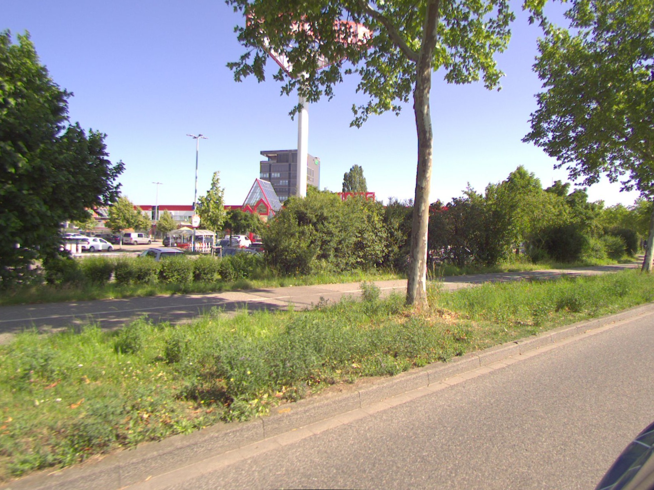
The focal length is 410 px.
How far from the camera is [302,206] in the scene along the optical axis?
1454cm

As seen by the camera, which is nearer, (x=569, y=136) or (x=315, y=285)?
(x=315, y=285)

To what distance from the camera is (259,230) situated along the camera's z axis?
14.1 m

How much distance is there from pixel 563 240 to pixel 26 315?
3311 centimetres

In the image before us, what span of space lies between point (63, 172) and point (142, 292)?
3.25 m

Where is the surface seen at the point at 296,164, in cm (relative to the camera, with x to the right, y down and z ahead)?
(-283, -721, 3755)

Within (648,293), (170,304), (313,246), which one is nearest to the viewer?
(170,304)

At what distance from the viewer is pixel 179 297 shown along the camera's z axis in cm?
973

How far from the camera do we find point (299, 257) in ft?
44.9

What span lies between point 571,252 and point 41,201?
32969 mm

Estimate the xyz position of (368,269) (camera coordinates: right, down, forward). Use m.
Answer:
(1.67, 0.96, 16.32)

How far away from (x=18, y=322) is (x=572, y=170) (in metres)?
20.8

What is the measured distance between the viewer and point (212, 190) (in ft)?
66.2

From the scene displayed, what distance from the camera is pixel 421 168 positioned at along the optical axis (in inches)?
285

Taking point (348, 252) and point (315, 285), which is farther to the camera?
point (348, 252)

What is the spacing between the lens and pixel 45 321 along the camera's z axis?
6749 mm

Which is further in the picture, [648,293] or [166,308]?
[648,293]

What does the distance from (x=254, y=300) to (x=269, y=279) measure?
3.18 metres

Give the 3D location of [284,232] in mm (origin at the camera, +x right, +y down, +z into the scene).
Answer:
(-1454, -415, 13861)

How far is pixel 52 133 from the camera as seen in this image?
9.39 meters

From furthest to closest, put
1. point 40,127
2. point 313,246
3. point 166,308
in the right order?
point 313,246, point 40,127, point 166,308

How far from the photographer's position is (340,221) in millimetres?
14906

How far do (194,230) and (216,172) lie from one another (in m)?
24.3
